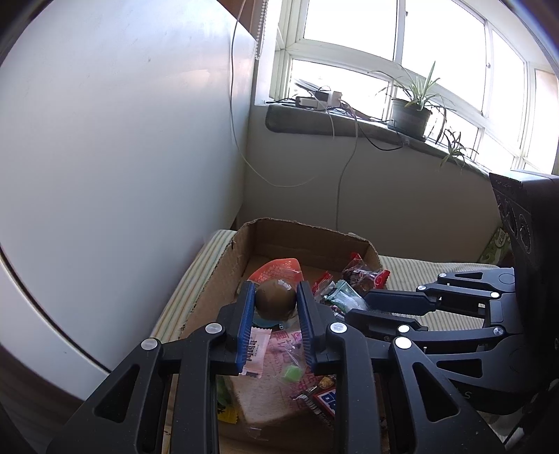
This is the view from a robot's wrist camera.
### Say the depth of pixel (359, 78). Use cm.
100.9 centimetres.

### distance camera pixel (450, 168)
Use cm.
52.9 centimetres.

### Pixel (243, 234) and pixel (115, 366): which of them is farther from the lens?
Pixel (243, 234).

